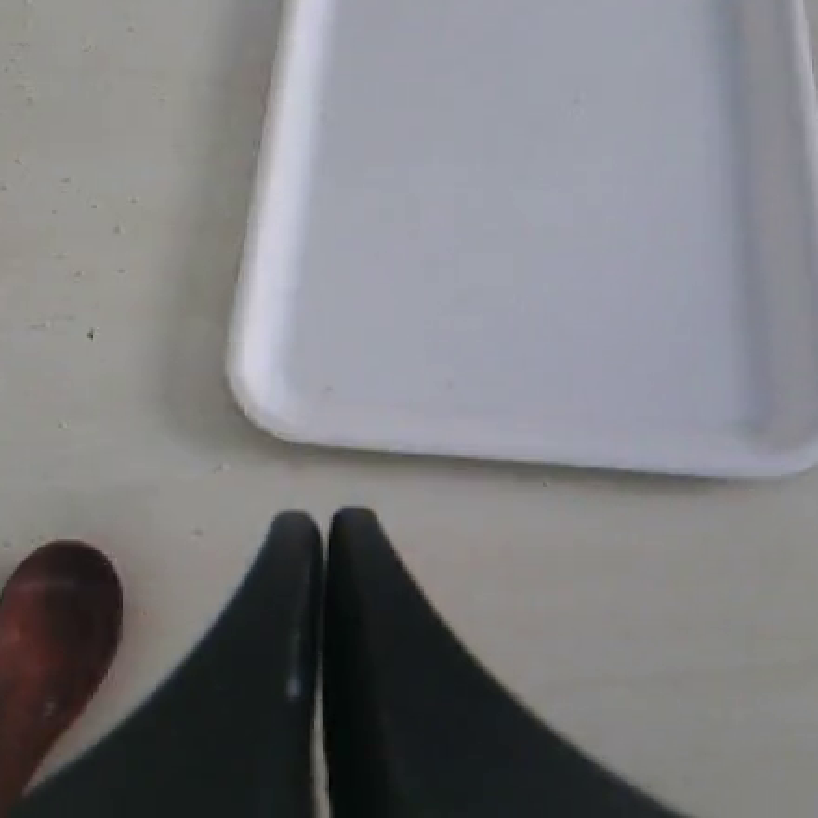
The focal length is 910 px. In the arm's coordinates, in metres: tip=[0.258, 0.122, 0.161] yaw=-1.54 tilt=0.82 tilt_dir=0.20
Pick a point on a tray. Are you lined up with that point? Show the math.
Tray: pixel (558, 186)
Spot straight below the gripper: (416, 687)
Error right in the picture ~ 0.060 m
Error up in the picture ~ 0.178 m
Picture right, in the arm's axes = (cos(yaw), sin(yaw)) = (cos(-1.54), sin(-1.54)) = (0.031, -1.000)
Picture up, in the arm's axes = (-sin(yaw), cos(yaw)) = (1.000, 0.031)
Move = error right * picture right + error up * picture up = 0.060 * (0.031, -1.000) + 0.178 * (1.000, 0.031) = (0.180, -0.054) m
Target = tip + move = (0.258, 0.122) + (0.180, -0.054) = (0.438, 0.068) m
Length of the move = sqrt(0.180**2 + (-0.054)**2) = 0.188 m
Lined up (within 0.02 m)? 0.188 >= 0.02, so no
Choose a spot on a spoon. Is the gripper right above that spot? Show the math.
Spoon: pixel (47, 642)
Spot straight below the gripper: (416, 687)
Error right in the picture ~ -0.106 m
Error up in the picture ~ 0.010 m
Picture right, in the arm's axes = (cos(yaw), sin(yaw)) = (cos(-1.54), sin(-1.54)) = (0.031, -1.000)
Picture up, in the arm's axes = (-sin(yaw), cos(yaw)) = (1.000, 0.031)
Move = error right * picture right + error up * picture up = -0.106 * (0.031, -1.000) + 0.010 * (1.000, 0.031) = (0.007, 0.106) m
Target = tip + move = (0.258, 0.122) + (0.007, 0.106) = (0.265, 0.228) m
Length of the move = sqrt(0.007**2 + 0.106**2) = 0.106 m
Lined up (within 0.02 m)? 0.106 >= 0.02, so no
